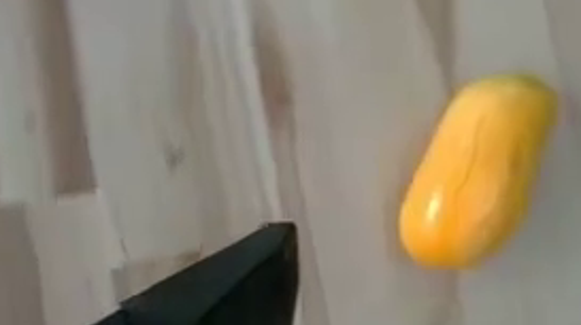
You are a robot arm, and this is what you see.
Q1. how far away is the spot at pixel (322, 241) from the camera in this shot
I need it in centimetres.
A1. approximately 37.4 centimetres

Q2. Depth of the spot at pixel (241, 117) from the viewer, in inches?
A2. approximately 14.9 inches

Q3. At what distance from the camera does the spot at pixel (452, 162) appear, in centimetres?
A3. approximately 33.4 centimetres

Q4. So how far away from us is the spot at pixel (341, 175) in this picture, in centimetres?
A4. approximately 37.8 centimetres

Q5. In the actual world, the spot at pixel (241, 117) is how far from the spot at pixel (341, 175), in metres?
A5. approximately 0.061 metres

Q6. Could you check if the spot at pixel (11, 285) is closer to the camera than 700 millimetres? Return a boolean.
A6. true

